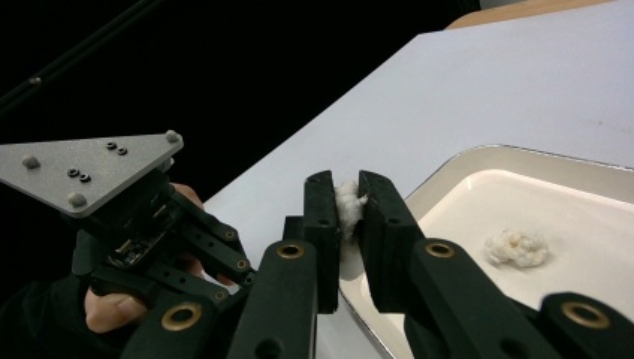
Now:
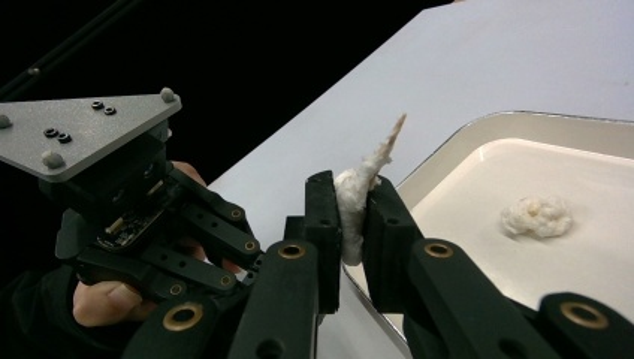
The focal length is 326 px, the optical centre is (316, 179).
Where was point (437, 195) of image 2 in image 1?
[427, 221]
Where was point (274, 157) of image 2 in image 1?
[272, 175]
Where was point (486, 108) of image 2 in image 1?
[475, 138]
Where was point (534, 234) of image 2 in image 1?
[515, 263]
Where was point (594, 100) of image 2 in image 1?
[572, 137]
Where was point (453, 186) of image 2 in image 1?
[443, 213]
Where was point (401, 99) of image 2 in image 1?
[396, 124]
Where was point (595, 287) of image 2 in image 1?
hidden
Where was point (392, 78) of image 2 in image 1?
[387, 102]
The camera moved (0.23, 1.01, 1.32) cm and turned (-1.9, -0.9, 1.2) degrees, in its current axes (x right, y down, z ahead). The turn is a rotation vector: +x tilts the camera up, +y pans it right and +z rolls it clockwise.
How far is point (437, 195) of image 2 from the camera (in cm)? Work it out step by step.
Match in image 1: (427, 221)
Lens distortion: small
With the camera's turn undone = (427, 221) rotated by (1.9, 0.9, -1.2) degrees = (433, 208)
Shift in y = 208 − 195 = 13 px
Pixels from centre = 208 − 179 = 29 px
Depth = (focal length × move down − pixels from centre × move ahead) ÷ shift = (326 × 1.01 − 29 × 1.32) ÷ 13 = (329.26 − 38.28) ÷ 13 = 290.98 ÷ 13 = 22.4 cm
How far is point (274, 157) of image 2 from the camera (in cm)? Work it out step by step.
Match in image 1: (272, 175)
Lens distortion: small
With the camera's turn undone = (272, 175) rotated by (1.9, 0.9, -1.2) degrees = (277, 165)
Shift in y = 165 − 157 = 8 px, too small to triangulate
Depth ≈ 43.8 cm
